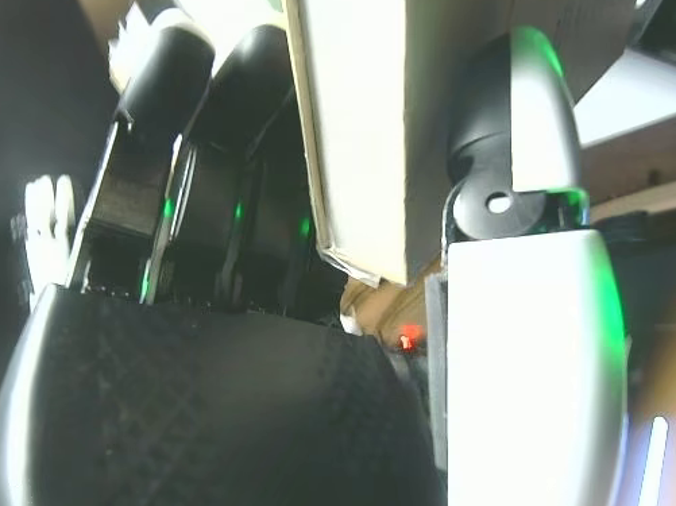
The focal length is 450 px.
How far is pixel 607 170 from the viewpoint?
0.89 metres

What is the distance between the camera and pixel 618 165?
0.87 metres

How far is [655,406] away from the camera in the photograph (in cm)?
65.9

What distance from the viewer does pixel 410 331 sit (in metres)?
0.83

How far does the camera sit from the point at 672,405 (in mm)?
638

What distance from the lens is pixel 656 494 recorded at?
0.55 metres

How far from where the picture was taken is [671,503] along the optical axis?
0.53m

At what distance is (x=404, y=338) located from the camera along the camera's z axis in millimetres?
828

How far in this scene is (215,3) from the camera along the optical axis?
321 millimetres
